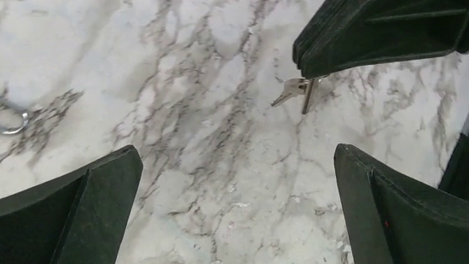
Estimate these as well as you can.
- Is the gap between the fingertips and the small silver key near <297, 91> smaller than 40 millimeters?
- no
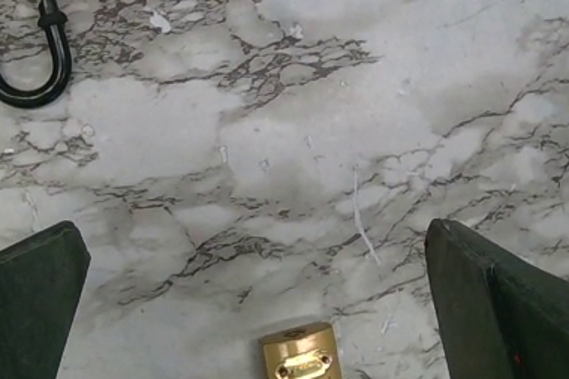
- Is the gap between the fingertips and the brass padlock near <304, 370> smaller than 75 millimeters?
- no
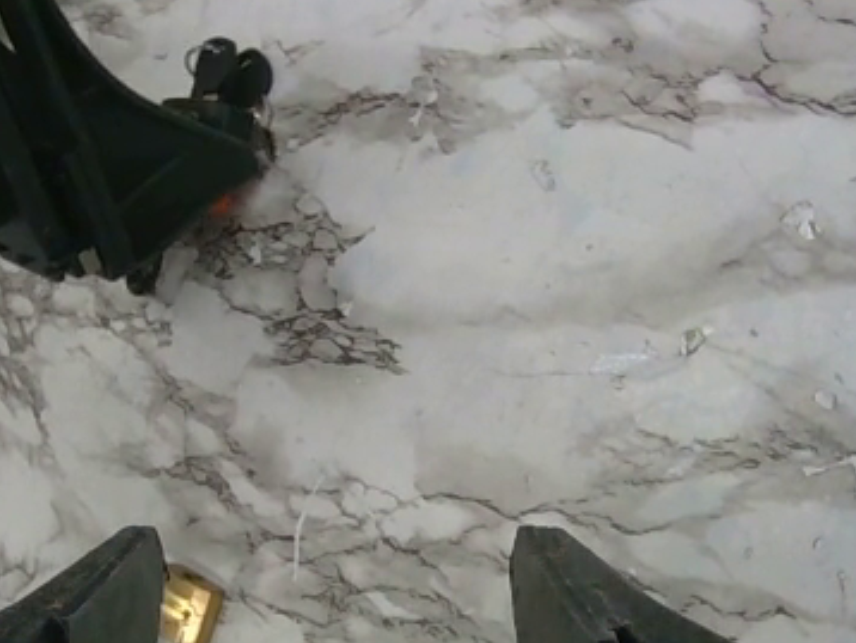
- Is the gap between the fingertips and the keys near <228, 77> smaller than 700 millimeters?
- yes
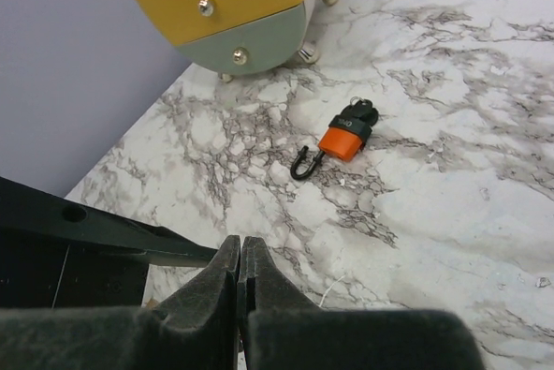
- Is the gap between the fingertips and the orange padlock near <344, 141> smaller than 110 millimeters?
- no
